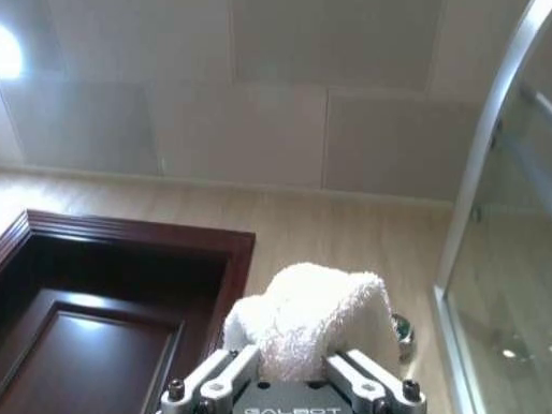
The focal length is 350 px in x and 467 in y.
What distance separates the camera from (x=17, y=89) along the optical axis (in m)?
1.271

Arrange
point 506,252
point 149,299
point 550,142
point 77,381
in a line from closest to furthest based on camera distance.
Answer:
point 550,142 < point 506,252 < point 77,381 < point 149,299

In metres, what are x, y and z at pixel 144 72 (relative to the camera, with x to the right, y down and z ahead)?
(-0.448, -0.343, 1.178)

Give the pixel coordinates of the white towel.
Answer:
(313,323)

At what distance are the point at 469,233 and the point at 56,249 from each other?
126.2 centimetres

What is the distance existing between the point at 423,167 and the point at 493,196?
41.9 centimetres

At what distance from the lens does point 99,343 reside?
1.004 meters

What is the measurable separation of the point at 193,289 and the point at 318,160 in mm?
540

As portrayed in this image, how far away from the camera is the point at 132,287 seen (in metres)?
1.137

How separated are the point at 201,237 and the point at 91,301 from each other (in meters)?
0.391

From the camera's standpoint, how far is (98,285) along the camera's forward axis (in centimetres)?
114.4

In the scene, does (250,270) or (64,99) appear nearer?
(250,270)

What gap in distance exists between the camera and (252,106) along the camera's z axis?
118.4 centimetres

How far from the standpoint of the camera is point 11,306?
3.536ft

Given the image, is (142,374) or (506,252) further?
(142,374)

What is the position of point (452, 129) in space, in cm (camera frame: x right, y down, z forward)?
(56.1, -18.6, 113.6)

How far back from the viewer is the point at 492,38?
1.005 metres

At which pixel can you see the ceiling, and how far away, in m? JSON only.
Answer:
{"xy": [240, 71], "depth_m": 1.139}

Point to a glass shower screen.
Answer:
(534, 286)

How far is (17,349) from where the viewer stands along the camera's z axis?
0.988 m
